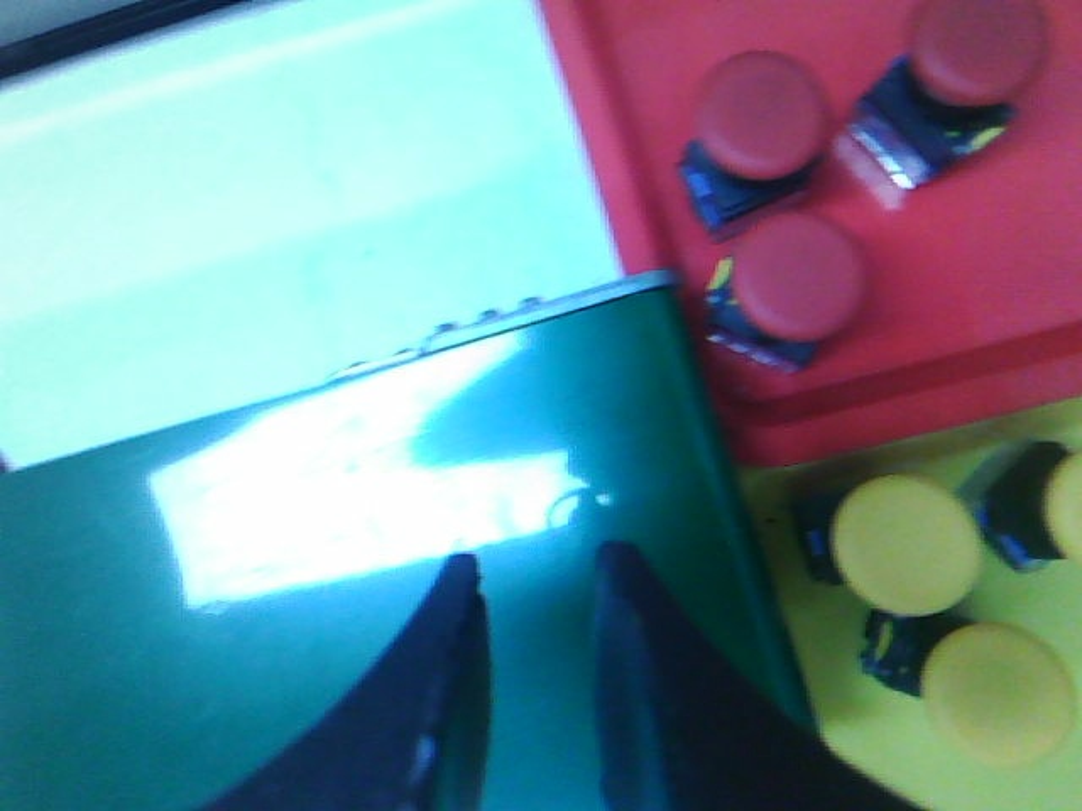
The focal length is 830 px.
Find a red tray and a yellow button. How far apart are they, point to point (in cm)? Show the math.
Red tray: pixel (967, 333), depth ≈ 30.1 cm
Yellow button: pixel (903, 536), depth ≈ 22.6 cm
Difference across the image ≈ 8.1 cm
Depth difference = 30.1 - 22.6 = 7.5 cm
Total distance = sqrt(difference across the image^2 + depth difference^2) = sqrt(8.1^2 + 7.5^2) = 11.0 cm
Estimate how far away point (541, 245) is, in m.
0.326
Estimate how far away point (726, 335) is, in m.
0.296
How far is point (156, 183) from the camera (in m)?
0.348
